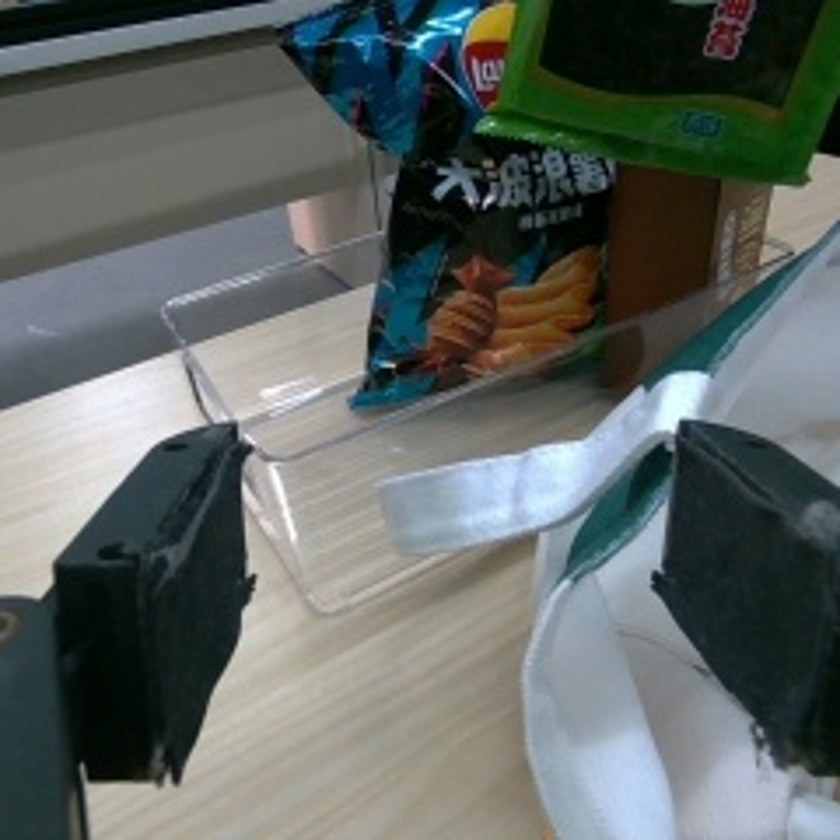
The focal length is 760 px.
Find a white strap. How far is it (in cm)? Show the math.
Location: (488, 498)
Edges: (545, 444), (571, 517)
Apparent size = √((571 − 545)² + (517 − 444)²) = 77 px
Actual size ≈ 2.1 cm
Distance from the camera = focal length × actual size ÷ apparent size = 760 × 2.1 ÷ 77 = 20.7 cm
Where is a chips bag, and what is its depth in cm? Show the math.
Location: (691, 85)
Edges: (502, 91), (838, 91)
Apparent size = 838 − 502 = 336 px
Actual size ≈ 11.2 cm
Distance from the camera = focal length × actual size ÷ apparent size = 760 × 11.2 ÷ 336 = 25.3 cm
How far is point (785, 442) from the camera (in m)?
0.30
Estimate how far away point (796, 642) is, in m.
0.07
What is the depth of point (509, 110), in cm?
27.8
